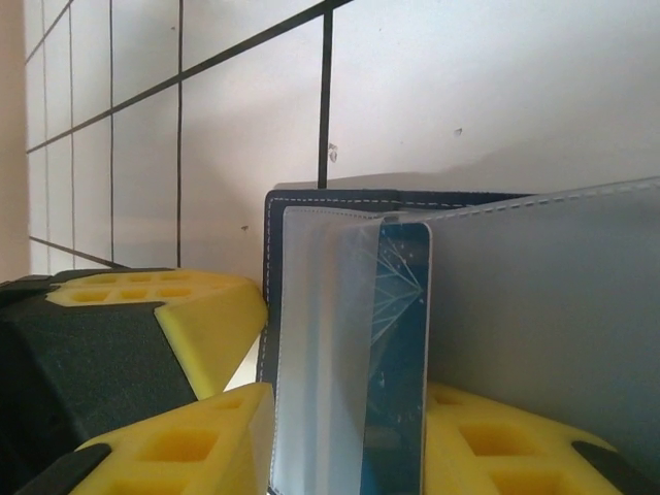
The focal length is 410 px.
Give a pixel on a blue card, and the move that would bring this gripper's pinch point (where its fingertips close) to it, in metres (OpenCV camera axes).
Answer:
(397,339), offset (0.011, -0.017, -0.013)

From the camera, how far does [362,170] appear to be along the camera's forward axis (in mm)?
114

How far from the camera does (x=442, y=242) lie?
0.092 m

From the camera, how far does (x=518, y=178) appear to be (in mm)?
84

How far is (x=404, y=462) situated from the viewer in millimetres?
79

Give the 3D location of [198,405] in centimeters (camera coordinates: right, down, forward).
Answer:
(-2.5, 2.9, 7.7)

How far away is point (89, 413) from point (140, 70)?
19.0cm

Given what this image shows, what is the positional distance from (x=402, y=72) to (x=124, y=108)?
20.5cm

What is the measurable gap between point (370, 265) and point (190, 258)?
12.6 centimetres

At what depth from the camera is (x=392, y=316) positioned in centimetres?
8.2

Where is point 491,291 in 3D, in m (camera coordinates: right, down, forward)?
(0.034, 0.008, 0.084)

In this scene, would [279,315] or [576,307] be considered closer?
[576,307]

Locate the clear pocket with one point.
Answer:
[321,339]

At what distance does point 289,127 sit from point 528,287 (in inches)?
3.57

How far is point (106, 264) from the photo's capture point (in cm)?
28.0

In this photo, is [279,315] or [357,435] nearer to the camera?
[357,435]

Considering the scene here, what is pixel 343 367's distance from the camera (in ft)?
0.316

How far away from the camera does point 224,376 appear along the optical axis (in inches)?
4.86

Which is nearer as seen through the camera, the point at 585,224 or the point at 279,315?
the point at 585,224
